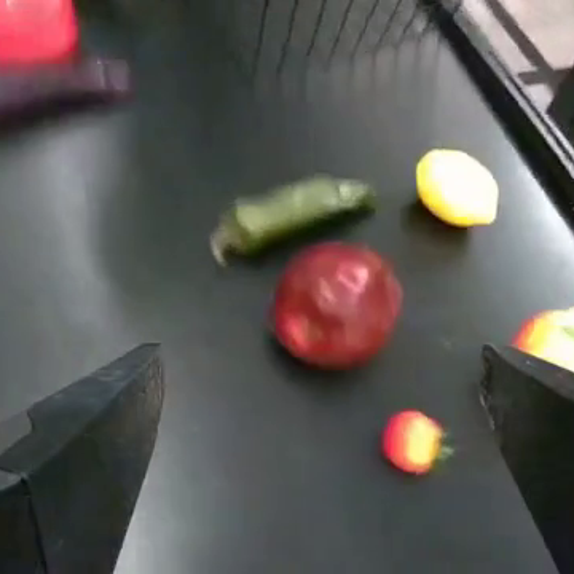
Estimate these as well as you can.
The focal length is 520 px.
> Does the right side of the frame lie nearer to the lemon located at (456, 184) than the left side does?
Yes.
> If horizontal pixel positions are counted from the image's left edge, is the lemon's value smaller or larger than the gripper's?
Larger.
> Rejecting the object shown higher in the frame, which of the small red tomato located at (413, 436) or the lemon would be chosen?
The small red tomato.
